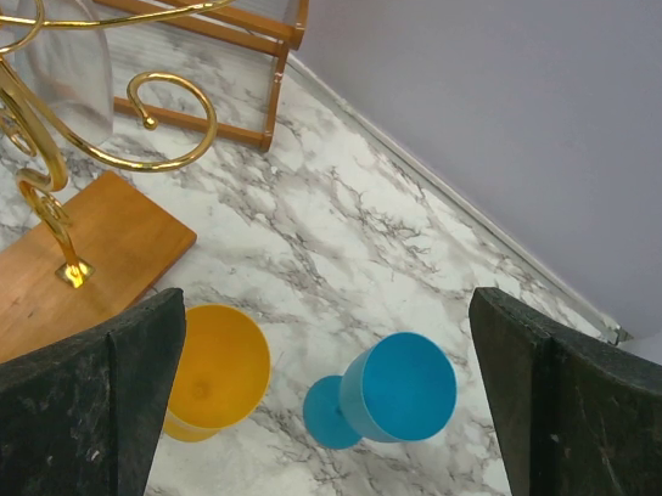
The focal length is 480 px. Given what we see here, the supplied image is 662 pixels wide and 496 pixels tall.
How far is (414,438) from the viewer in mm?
359

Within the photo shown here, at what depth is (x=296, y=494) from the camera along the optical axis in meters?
0.464

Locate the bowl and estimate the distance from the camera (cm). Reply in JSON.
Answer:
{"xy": [66, 46], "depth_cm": 25.4}

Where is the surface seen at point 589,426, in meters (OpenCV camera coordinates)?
(0.043, 0.030, 0.078)

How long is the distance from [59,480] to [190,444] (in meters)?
0.403

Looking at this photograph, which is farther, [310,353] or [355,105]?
[355,105]

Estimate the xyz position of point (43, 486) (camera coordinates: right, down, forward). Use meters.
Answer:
(-0.047, 0.039, 0.081)

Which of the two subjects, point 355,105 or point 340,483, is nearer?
point 340,483

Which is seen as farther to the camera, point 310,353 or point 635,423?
point 310,353

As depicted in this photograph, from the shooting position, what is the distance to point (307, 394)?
19.95 inches

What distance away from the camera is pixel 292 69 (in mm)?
712

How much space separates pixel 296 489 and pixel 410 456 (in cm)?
12.8

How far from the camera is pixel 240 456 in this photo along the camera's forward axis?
46.3cm

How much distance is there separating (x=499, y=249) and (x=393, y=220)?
0.553 ft

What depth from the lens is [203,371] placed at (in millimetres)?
420

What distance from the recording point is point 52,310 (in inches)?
17.59

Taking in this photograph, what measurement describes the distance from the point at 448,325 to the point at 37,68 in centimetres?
49.9

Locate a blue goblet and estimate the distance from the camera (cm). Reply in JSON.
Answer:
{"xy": [399, 388], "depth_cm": 44.0}

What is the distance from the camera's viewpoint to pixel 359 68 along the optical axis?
26.28 inches
